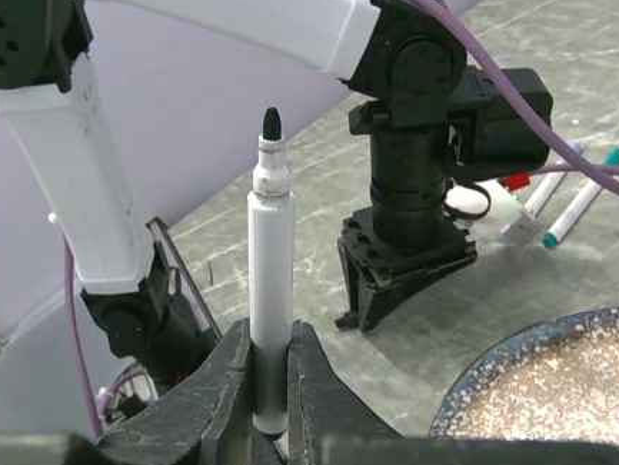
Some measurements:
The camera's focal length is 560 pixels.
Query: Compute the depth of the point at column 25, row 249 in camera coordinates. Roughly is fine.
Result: 76 cm
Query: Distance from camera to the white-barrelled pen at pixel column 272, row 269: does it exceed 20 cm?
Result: nope
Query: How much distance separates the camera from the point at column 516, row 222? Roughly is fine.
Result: 49 cm
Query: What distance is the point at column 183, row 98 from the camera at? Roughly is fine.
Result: 77 cm
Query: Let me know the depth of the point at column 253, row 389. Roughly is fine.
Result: 10 cm
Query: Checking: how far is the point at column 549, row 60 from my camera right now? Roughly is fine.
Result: 69 cm
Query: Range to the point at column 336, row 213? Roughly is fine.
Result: 66 cm
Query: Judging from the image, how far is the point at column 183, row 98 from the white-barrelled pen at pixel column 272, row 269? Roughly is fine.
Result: 70 cm
